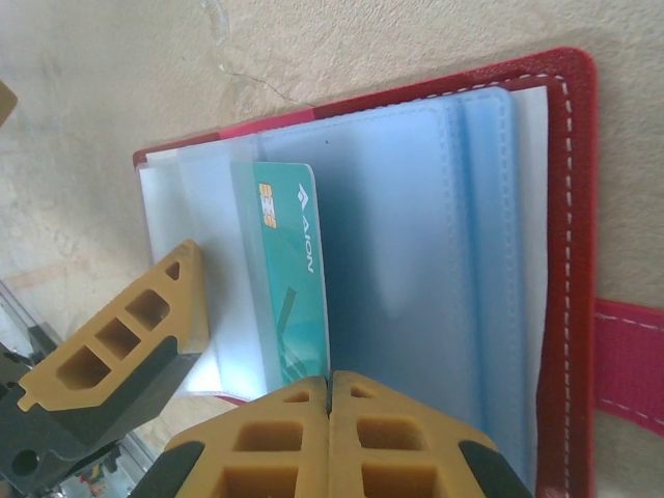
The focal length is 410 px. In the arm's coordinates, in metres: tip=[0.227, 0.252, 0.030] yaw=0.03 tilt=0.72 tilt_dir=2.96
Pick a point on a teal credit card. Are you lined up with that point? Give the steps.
Teal credit card: pixel (284, 187)
Going straight down, the gripper lands at: (374, 362)
Offset right in the image: about -0.018 m
Offset up in the image: about 0.046 m
Image right, in the arm's axes = (cos(yaw), sin(yaw)) = (cos(0.03), sin(0.03)) = (1.000, 0.030)
Image up, in the arm's axes = (-sin(yaw), cos(yaw)) = (-0.030, 1.000)
Move = offset right * image right + offset up * image up = -0.018 * (1.000, 0.030) + 0.046 * (-0.030, 1.000) = (-0.019, 0.045) m
Target = tip + move = (0.227, 0.252) + (-0.019, 0.045) = (0.208, 0.297) m
Distance to move = sqrt((-0.019)^2 + 0.045^2) = 0.049 m
Lined up (within 0.02 m)? 0.049 >= 0.02, so no
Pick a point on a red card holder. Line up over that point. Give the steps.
Red card holder: pixel (561, 70)
Going straight down, the gripper lands at: (374, 362)
Offset right in the image: about 0.032 m
Offset up in the image: about 0.068 m
Image right, in the arm's axes = (cos(yaw), sin(yaw)) = (cos(0.03), sin(0.03)) = (1.000, 0.030)
Image up, in the arm's axes = (-sin(yaw), cos(yaw)) = (-0.030, 1.000)
Move = offset right * image right + offset up * image up = 0.032 * (1.000, 0.030) + 0.068 * (-0.030, 1.000) = (0.030, 0.069) m
Target = tip + move = (0.227, 0.252) + (0.030, 0.069) = (0.257, 0.321) m
Distance to move = sqrt(0.030^2 + 0.069^2) = 0.075 m
Lined up before moving (within 0.02 m)? 0.075 >= 0.02, so no
